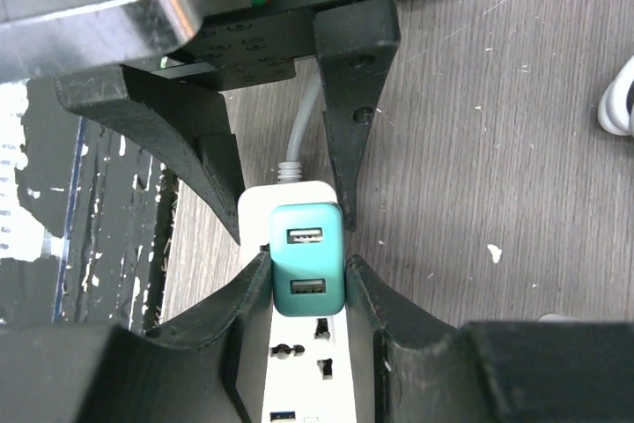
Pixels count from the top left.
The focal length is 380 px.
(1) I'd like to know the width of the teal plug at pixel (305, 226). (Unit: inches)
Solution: ~1.0 in.
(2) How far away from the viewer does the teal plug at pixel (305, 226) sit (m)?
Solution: ~0.133 m.
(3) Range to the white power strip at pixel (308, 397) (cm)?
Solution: ~17.8 cm.
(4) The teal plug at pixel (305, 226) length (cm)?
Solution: ~3.9 cm.
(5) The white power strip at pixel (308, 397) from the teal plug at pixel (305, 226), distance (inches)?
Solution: ~3.6 in.
